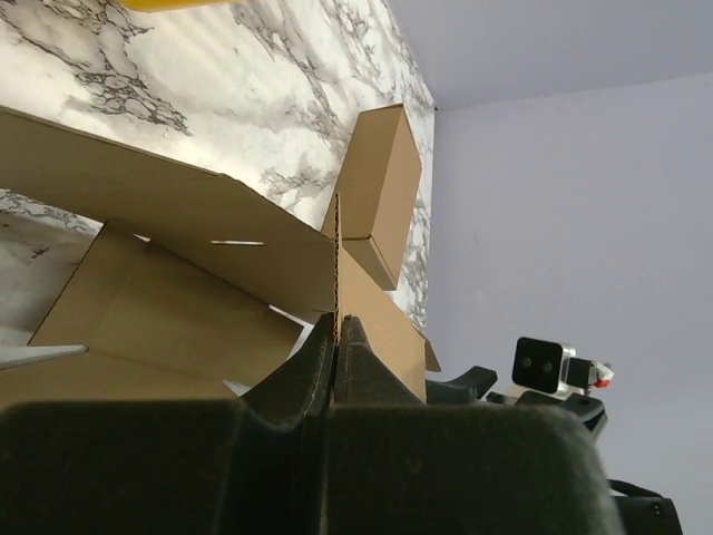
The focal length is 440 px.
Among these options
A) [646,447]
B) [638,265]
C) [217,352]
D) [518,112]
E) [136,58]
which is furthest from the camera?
[518,112]

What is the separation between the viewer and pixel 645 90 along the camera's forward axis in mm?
710

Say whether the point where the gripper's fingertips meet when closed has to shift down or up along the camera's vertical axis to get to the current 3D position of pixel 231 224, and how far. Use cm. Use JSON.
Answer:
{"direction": "up", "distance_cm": 3.7}

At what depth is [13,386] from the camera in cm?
17.7

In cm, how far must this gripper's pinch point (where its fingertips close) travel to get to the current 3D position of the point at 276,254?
6.0

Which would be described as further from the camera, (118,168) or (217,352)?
(217,352)

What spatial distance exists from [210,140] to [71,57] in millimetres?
90

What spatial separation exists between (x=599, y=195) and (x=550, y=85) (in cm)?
21.0

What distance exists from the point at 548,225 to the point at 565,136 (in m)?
0.161

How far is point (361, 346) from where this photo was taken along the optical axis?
0.114 metres

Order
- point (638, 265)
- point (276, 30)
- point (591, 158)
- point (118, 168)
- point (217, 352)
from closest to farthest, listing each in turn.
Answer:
point (118, 168) < point (217, 352) < point (276, 30) < point (638, 265) < point (591, 158)

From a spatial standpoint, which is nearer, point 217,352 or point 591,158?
point 217,352

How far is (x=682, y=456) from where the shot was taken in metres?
0.608

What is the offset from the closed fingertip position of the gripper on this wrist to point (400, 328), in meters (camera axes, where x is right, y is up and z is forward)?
(0.029, -0.012, 0.097)

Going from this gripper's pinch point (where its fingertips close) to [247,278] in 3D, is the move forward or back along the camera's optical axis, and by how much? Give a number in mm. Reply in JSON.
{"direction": "forward", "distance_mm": 105}

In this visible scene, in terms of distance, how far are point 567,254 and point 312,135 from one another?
511mm

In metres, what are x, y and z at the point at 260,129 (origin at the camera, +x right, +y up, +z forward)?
(-0.075, 0.108, 0.328)

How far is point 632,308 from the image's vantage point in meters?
0.667

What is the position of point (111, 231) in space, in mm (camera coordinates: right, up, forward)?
(-118, 20, 207)

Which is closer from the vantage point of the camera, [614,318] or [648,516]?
[648,516]

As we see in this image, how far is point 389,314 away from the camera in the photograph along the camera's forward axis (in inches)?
8.88

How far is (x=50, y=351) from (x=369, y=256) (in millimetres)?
269

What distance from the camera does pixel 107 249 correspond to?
0.206 m

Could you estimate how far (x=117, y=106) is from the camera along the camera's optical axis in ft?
0.721

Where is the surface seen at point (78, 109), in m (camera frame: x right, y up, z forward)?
(-0.131, 0.076, 0.201)

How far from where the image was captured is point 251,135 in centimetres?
31.8

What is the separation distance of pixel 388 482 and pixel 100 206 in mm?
185
